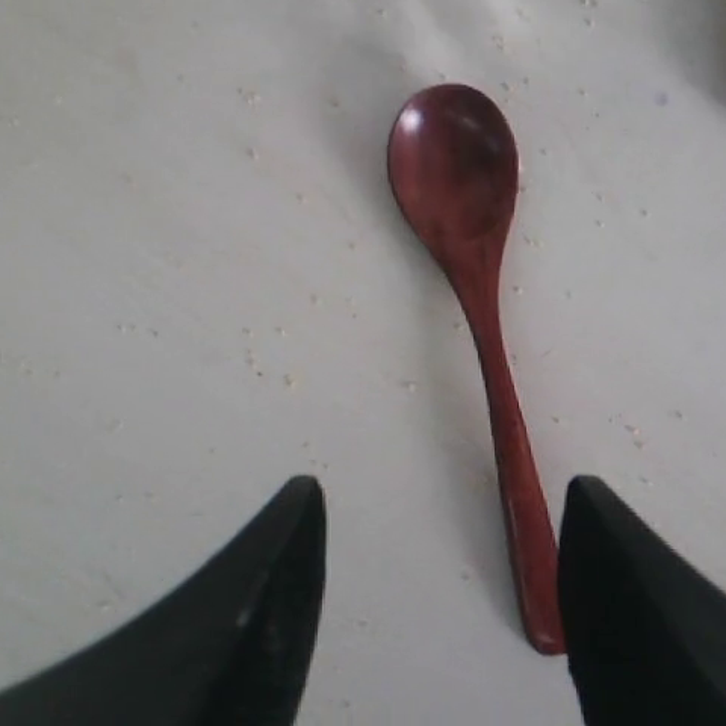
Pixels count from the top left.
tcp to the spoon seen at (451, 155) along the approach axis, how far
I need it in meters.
Roughly 0.146 meters ahead of the tips.
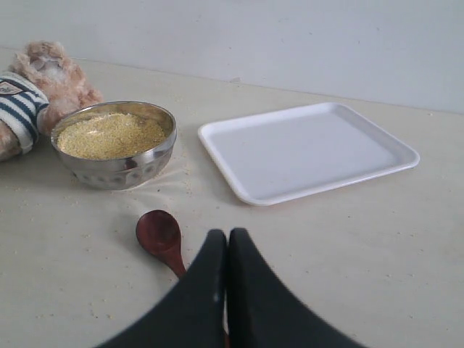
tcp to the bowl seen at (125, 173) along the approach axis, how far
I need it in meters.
Roughly 0.245 meters ahead of the tips.
